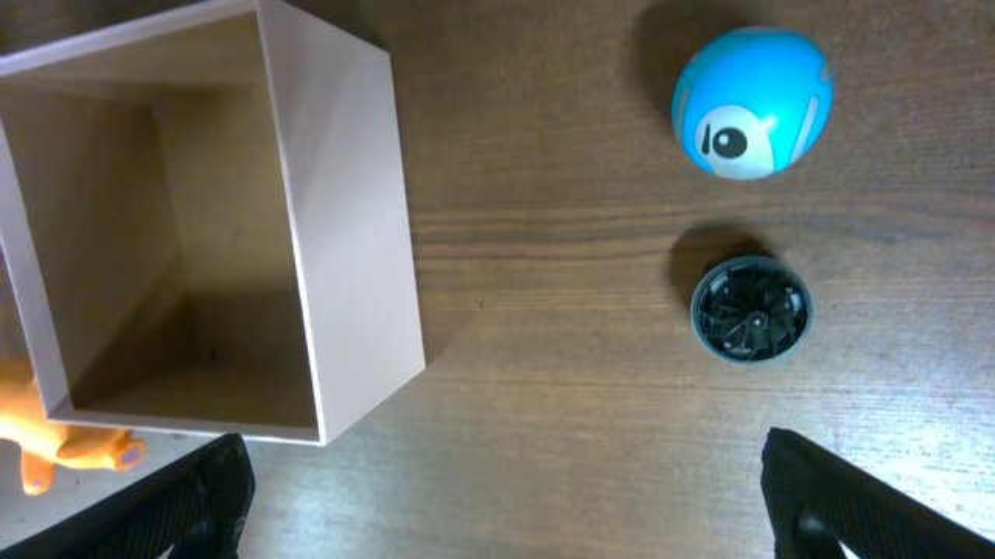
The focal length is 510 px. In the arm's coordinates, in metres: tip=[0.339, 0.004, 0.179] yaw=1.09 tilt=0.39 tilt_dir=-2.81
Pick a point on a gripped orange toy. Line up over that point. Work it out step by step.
Gripped orange toy: pixel (78, 447)
Where the gripper would land: (596, 287)
Gap right in the picture ≈ -0.343 m
Gap up in the picture ≈ -0.124 m
Picture right, in the arm's axes = (cos(yaw), sin(yaw)) = (cos(1.09), sin(1.09)) = (0.462, 0.887)
Picture up, in the arm's axes = (-sin(yaw), cos(yaw)) = (-0.887, 0.462)
Move = gap right · picture right + gap up · picture up = -0.343 · (0.462, 0.887) + (-0.124) · (-0.887, 0.462) = (-0.048, -0.362) m
Goal = tip + move = (0.339, 0.004) + (-0.048, -0.362) = (0.291, -0.358) m
Distance to move = √((-0.048)² + (-0.362)²) = 0.365 m
Lined up to begin with (within 0.02 m)? 0.365 ≥ 0.02, so no
